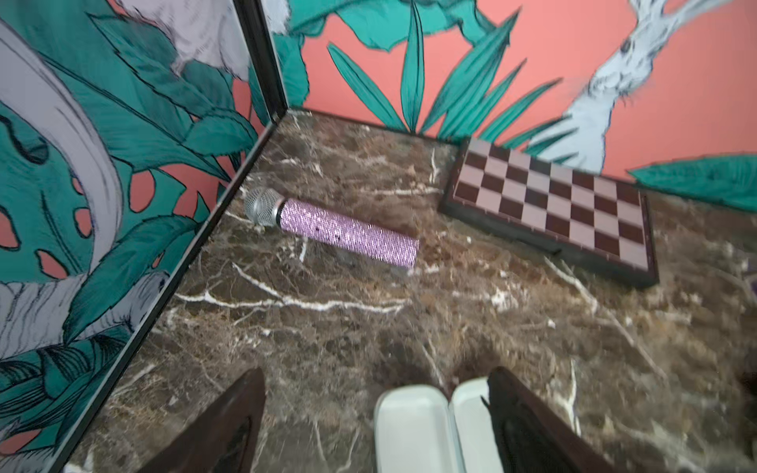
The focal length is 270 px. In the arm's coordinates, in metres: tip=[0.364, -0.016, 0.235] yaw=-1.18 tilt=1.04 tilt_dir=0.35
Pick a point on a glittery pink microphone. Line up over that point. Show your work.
Glittery pink microphone: at (340, 231)
Spot straight below the gripper: (358, 400)
Error right in the picture: about -0.027 m
Error up in the picture: about 0.172 m
Picture right, in the arm's axes = (cos(yaw), sin(yaw)) = (cos(-1.18), sin(-1.18)) = (0.381, -0.925)
Picture up, in the arm's axes = (-sin(yaw), cos(yaw)) = (0.925, 0.381)
Move = error right * picture right + error up * picture up = -0.027 * (0.381, -0.925) + 0.172 * (0.925, 0.381) = (0.149, 0.091) m
Goal = tip + move = (0.364, -0.016) + (0.149, 0.091) = (0.513, 0.075) m
Length of the move = sqrt(0.149^2 + 0.091^2) = 0.175 m
Lined up before moving (within 0.02 m)? 0.175 >= 0.02, so no
